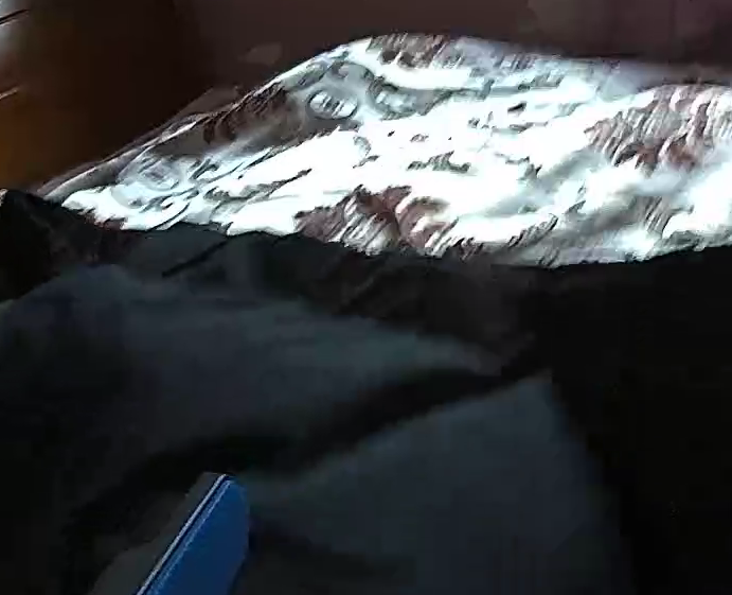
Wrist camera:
I'm trying to tell which is farther from the camera, point (579, 92) or point (335, 229).
Point (579, 92).
Please compute the straight-line distance between point (2, 48) and point (579, 92). [inches] No need to be exact.
About 44 inches.
How far back from the lens is point (251, 138)? [inches] No need to be exact.
About 40 inches.
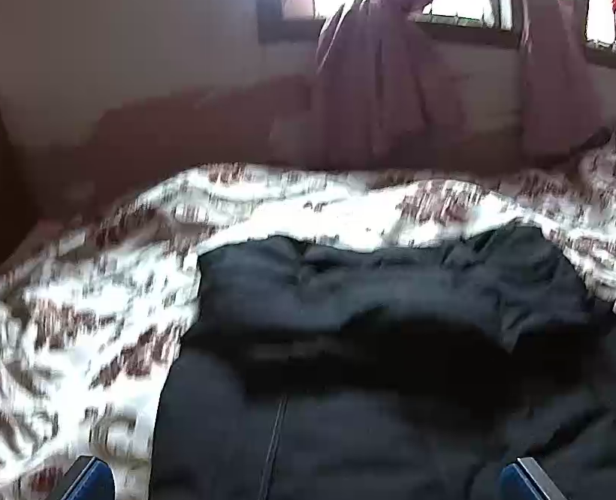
Please compute the straight-line distance between point (94, 497) and point (336, 30). [inches] No need to be exact.
About 63 inches.
How far back from the lens is point (336, 30)? [inches] No need to be exact.
About 57 inches.
